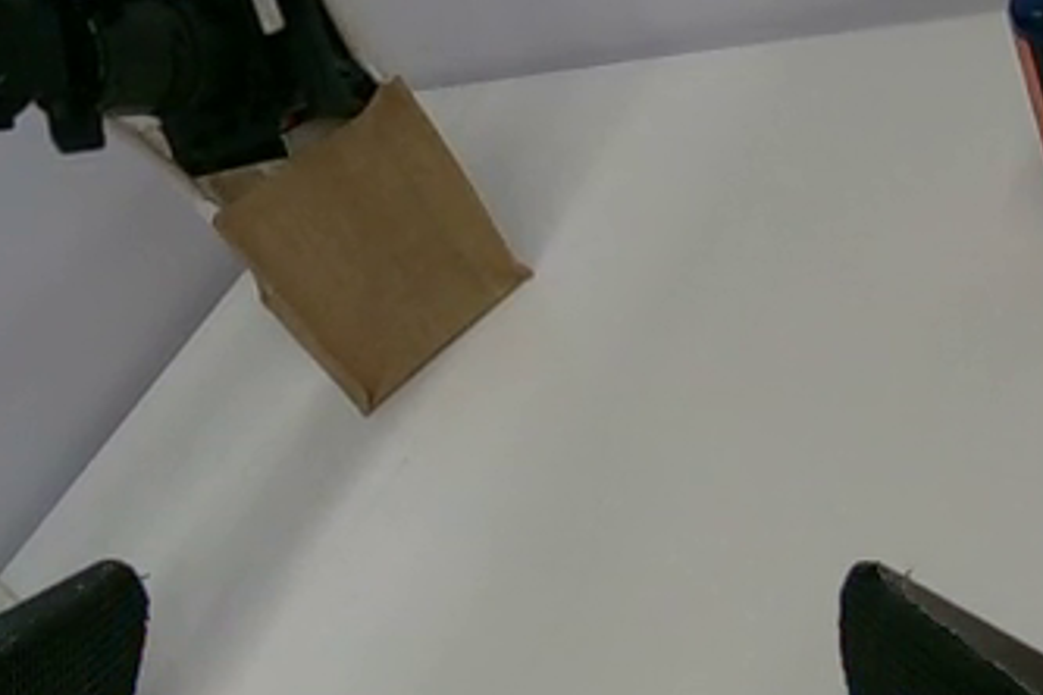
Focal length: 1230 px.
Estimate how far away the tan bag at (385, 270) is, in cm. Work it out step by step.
Physical span: about 15.0 cm
Edge pixels: (306, 147), (437, 349)
Apparent span = sqrt((437 - 306)^2 + (349 - 147)^2) = 241 px
Depth = focal length * physical span / apparent span = 1230 * 15.0 / 241 = 76.6 cm
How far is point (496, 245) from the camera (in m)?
0.761
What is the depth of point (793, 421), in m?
0.579
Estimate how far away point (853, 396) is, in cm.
57.1
